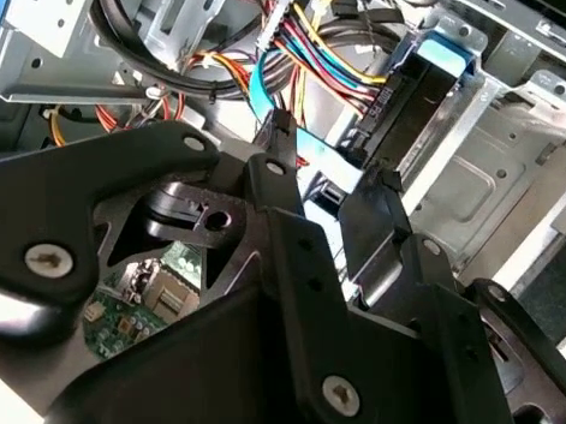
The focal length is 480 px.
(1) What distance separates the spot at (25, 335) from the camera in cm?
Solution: About 6.5 cm.
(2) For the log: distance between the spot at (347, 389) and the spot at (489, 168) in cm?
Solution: About 27.6 cm apart.
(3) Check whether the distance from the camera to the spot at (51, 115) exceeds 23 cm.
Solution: Yes.
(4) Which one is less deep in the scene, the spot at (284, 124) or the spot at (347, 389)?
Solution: The spot at (347, 389) is in front.
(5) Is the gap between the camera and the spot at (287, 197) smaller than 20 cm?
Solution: Yes.
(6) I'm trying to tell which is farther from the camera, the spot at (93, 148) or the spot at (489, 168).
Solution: The spot at (489, 168).
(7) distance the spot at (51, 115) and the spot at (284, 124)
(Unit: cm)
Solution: 25.2 cm or so.
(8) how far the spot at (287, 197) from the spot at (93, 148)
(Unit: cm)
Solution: About 4.2 cm, straight-line.
